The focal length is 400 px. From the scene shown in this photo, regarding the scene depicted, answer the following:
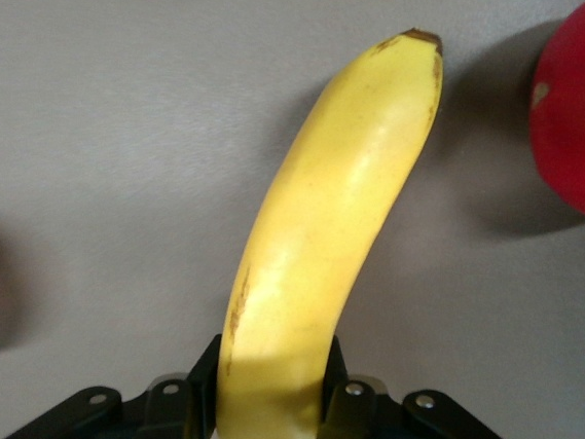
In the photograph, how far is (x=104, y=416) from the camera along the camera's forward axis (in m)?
0.104

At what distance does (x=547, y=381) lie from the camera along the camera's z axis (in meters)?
0.169

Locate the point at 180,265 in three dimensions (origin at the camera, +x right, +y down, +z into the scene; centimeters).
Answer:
(-4.9, 2.0, 17.6)

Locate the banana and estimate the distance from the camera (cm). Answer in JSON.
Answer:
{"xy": [327, 227], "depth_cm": 10.6}

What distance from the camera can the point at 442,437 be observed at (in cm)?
9.4

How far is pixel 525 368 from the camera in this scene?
0.554 ft

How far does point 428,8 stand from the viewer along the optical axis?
14.1cm

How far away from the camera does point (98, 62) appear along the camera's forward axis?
0.160 m

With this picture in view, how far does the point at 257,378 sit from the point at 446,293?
0.092 meters

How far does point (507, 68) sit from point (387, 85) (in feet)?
0.220

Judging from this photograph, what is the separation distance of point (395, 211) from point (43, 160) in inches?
5.91

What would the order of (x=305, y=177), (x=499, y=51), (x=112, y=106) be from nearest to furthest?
(x=305, y=177)
(x=499, y=51)
(x=112, y=106)

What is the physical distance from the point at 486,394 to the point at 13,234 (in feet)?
0.734

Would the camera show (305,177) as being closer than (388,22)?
Yes

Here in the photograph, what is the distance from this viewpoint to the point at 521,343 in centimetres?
16.6

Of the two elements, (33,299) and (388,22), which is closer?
(388,22)

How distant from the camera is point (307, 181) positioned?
0.106 metres

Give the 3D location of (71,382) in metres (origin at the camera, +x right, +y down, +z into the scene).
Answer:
(-0.109, 0.081, 0.197)
